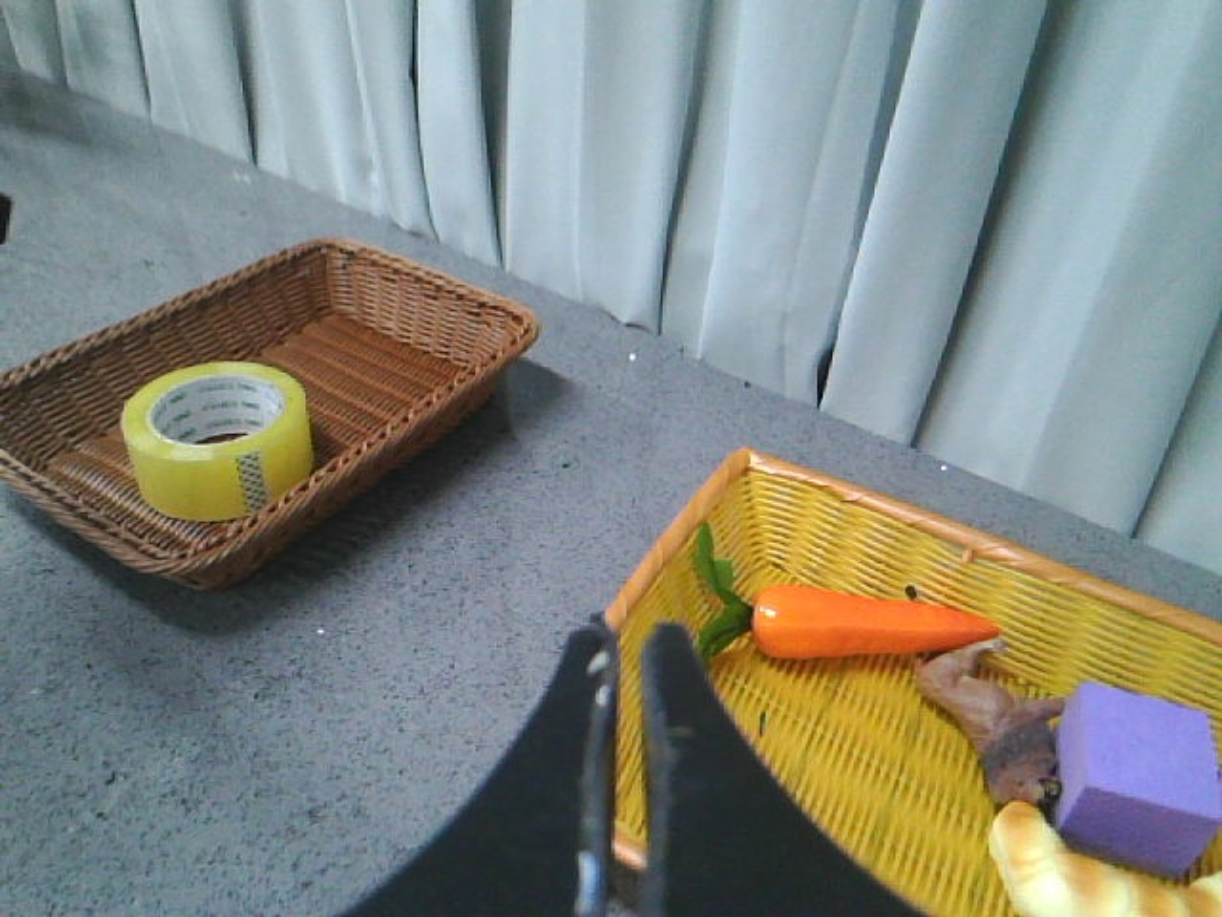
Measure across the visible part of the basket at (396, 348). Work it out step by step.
Real size ≈ 33.6 cm
Opposite edges: (45, 509), (514, 303)
Apparent size = sqrt((514 - 45)^2 + (509 - 303)^2) = 512 px
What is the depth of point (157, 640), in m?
0.531
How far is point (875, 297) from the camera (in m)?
0.672
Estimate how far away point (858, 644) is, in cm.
52.0
